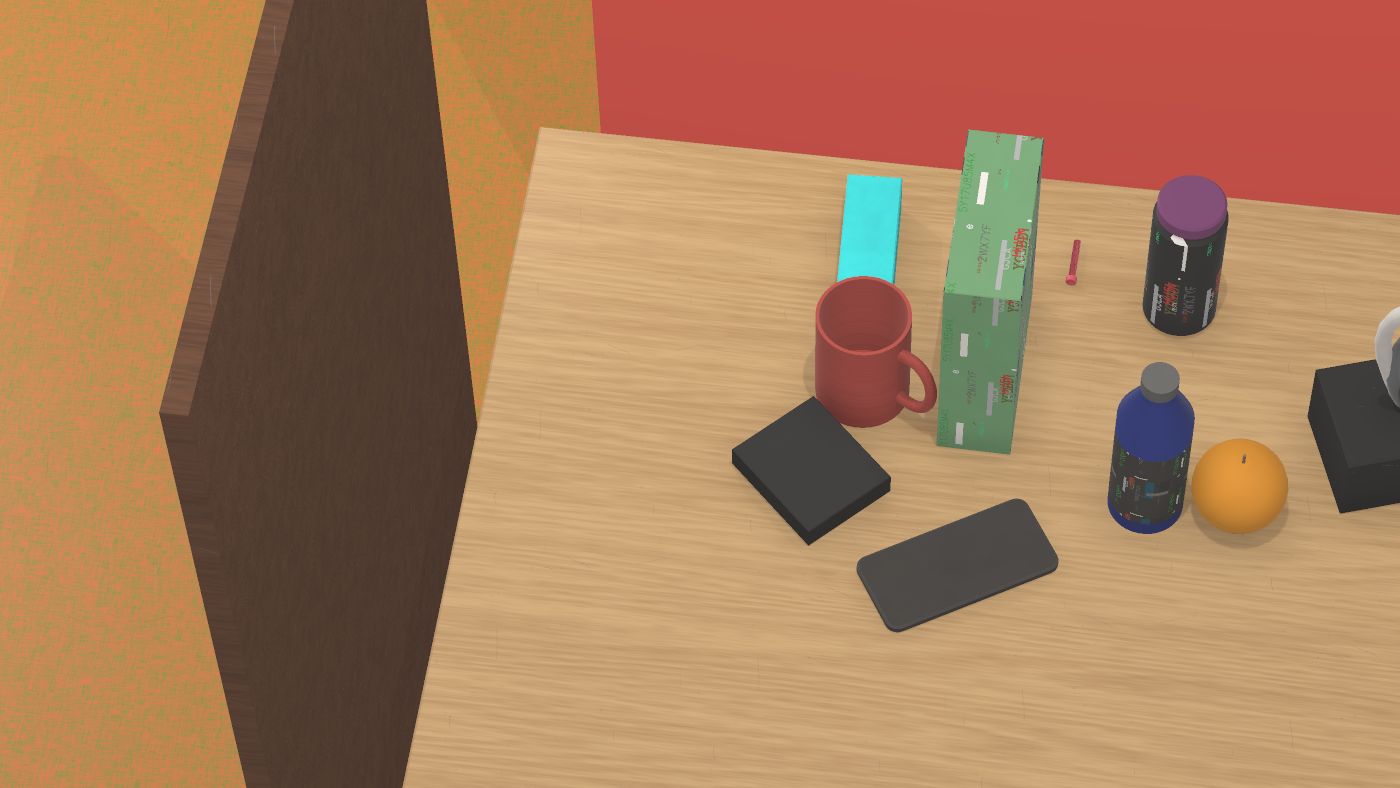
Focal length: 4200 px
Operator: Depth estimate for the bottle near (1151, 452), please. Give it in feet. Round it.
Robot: 11
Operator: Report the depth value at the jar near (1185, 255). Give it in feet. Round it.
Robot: 11
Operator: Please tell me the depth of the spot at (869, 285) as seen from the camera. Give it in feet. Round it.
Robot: 11
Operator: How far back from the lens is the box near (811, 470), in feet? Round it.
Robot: 11
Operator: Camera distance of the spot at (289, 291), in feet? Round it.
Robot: 10
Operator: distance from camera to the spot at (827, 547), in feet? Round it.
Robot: 11
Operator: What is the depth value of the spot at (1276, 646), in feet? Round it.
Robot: 11
